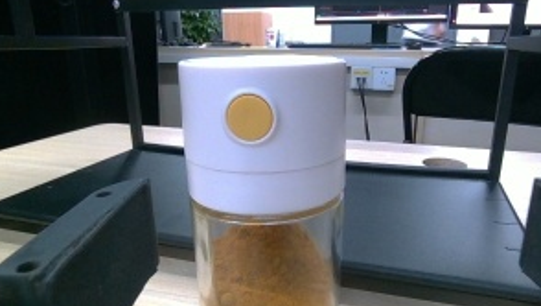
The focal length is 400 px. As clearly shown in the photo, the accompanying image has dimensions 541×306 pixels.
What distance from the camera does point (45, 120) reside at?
1.49 m

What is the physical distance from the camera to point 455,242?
278mm

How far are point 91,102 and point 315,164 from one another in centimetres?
165.0

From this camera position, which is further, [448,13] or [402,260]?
[448,13]

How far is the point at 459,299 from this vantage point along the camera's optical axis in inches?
9.63

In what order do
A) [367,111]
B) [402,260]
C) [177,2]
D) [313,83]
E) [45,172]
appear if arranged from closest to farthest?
[313,83] → [402,260] → [177,2] → [45,172] → [367,111]

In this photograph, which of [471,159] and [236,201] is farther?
[471,159]

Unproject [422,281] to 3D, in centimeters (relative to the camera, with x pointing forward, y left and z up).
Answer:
(23.1, -9.1, -7.7)

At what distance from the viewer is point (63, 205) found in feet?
1.20

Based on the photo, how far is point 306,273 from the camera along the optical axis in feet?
0.53

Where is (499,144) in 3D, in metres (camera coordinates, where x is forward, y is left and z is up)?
(0.365, -0.219, 0.008)

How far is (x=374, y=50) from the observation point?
1.61m

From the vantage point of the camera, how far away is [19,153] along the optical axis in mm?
615

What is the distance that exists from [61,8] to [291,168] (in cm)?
163.3

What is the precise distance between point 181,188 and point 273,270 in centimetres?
27.1

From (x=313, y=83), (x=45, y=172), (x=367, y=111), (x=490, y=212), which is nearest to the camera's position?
(x=313, y=83)

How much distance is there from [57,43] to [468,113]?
2.976 ft

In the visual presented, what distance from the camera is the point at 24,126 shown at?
1427mm

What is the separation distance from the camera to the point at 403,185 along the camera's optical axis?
39.4 centimetres

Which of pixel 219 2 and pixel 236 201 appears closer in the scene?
pixel 236 201

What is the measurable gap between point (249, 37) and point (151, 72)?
2176mm

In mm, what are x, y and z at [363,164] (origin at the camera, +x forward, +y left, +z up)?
(439, -104, -13)

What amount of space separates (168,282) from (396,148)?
402 millimetres
